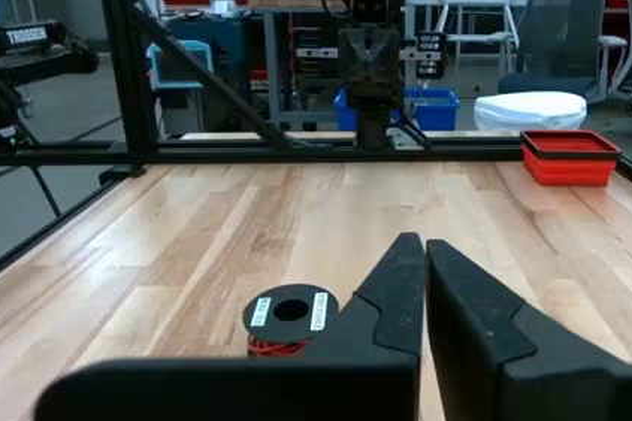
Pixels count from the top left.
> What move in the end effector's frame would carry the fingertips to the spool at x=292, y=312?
7.4 cm to the left, 16.1 cm down, 19.6 cm forward
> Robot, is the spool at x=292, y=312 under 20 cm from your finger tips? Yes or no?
No
